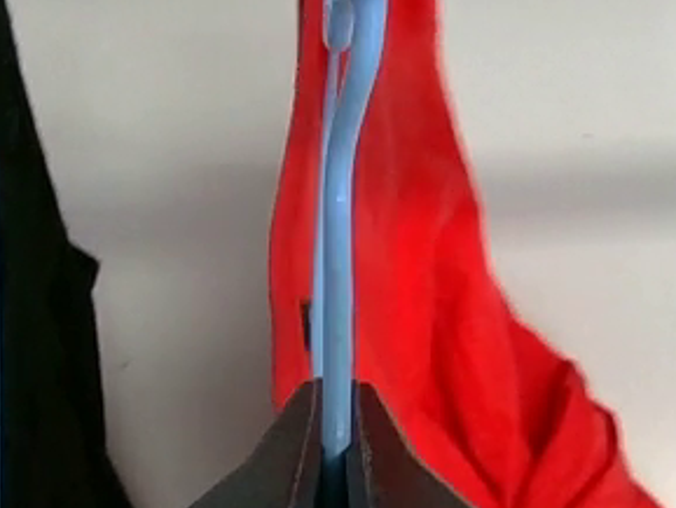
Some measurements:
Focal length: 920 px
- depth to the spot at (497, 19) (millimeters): 618
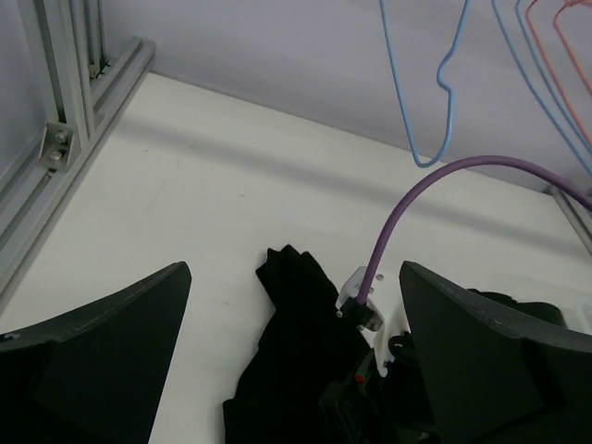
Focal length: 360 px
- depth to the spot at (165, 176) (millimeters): 532
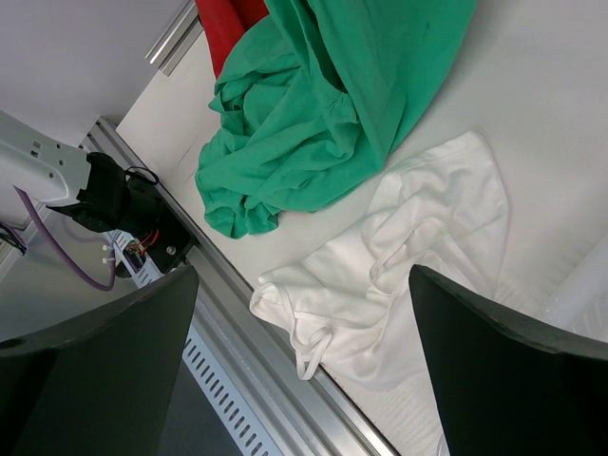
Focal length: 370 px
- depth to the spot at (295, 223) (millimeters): 447
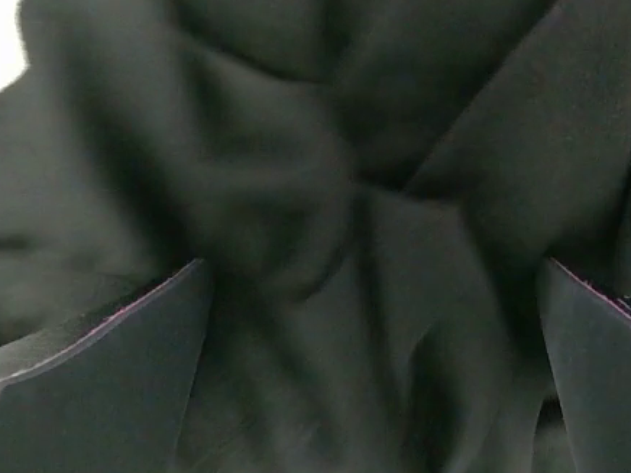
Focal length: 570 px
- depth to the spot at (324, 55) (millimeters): 128
